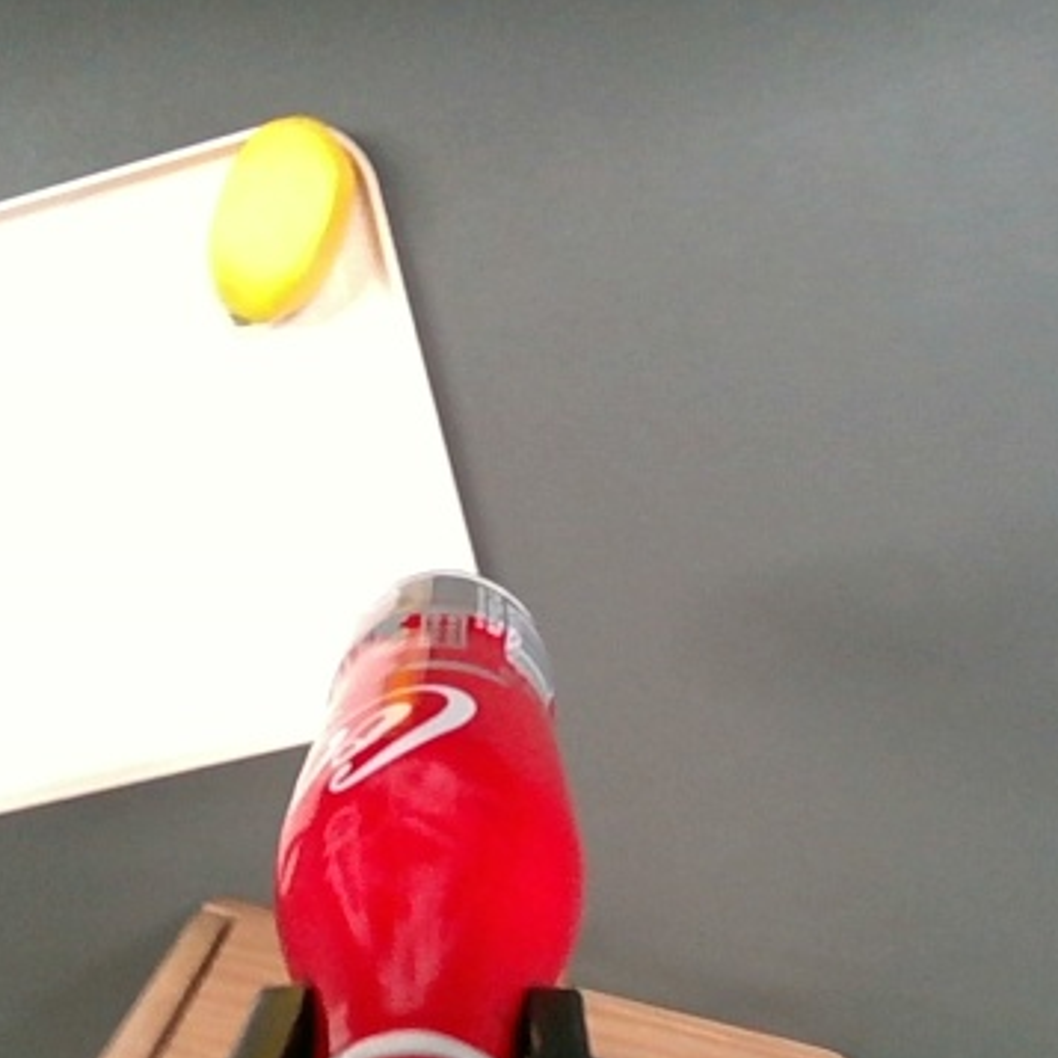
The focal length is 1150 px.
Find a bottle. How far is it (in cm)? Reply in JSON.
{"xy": [419, 840], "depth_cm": 16.2}
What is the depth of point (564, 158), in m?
0.488
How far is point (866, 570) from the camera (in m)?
0.527
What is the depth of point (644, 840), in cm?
56.2
